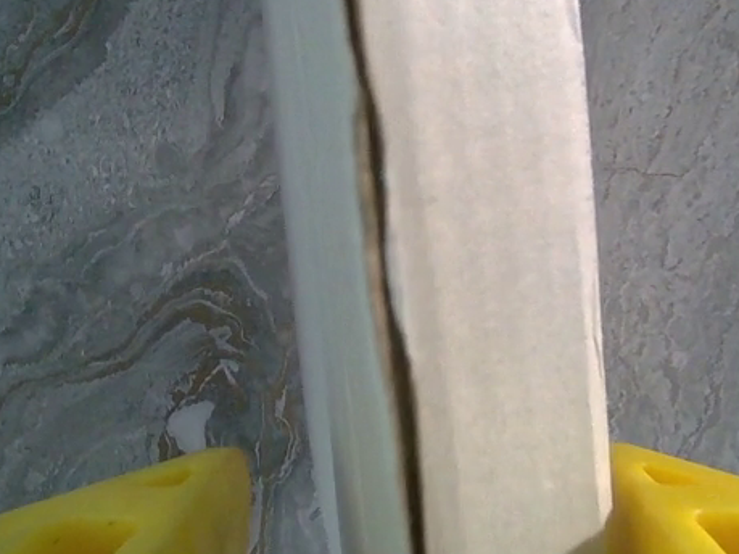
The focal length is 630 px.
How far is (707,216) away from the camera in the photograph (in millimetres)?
174

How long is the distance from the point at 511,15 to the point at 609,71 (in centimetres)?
13.0

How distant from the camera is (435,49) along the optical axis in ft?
0.22

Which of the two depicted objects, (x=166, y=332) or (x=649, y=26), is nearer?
(x=649, y=26)

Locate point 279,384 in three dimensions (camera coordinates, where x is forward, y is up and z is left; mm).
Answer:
(221, -36, 31)

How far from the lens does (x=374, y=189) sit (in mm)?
68

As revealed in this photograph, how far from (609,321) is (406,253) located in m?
0.14

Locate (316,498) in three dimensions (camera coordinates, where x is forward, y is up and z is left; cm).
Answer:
(21.8, -7.5, 1.8)

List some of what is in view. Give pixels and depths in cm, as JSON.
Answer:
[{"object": "paper box", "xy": [464, 211], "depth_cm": 6.8}]

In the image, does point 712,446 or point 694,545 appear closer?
point 694,545

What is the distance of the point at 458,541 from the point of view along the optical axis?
7.0 cm

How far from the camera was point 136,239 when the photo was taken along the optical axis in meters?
0.24

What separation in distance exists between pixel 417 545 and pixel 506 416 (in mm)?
17

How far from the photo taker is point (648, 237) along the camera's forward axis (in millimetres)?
180

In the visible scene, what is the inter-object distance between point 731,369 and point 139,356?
19.8 cm

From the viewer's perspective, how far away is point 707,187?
0.17 metres

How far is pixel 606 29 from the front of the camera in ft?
0.59

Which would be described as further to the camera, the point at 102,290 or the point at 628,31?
the point at 102,290
